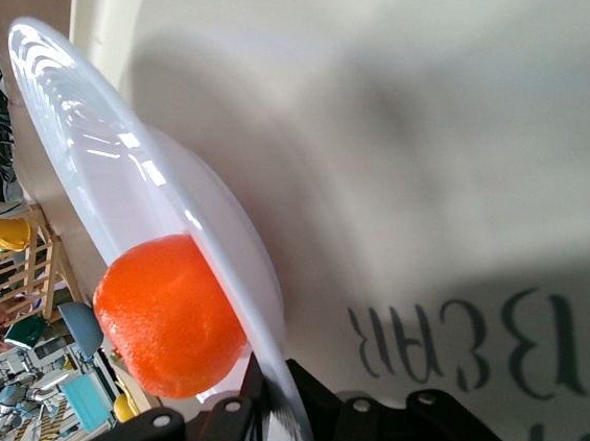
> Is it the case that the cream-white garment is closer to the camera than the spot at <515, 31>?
I can't spot any cream-white garment.
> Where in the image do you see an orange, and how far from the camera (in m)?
<168, 317>, 0.15 meters
